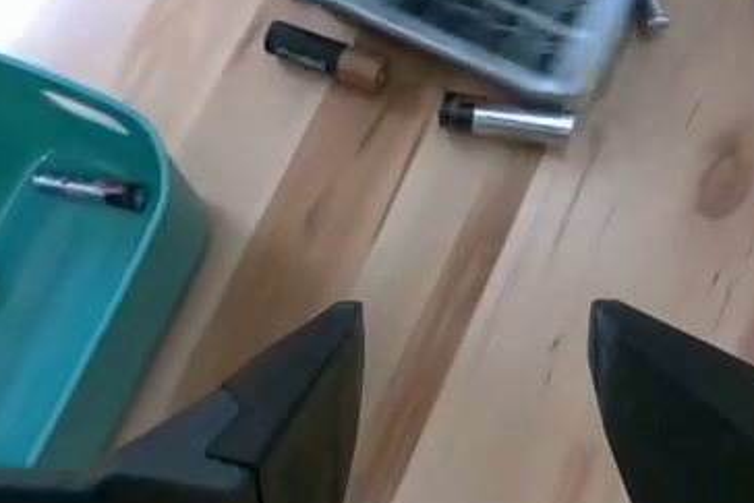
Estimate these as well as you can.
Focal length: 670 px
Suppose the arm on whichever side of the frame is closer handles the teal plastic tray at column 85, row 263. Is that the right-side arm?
no
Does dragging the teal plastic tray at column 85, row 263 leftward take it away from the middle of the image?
yes
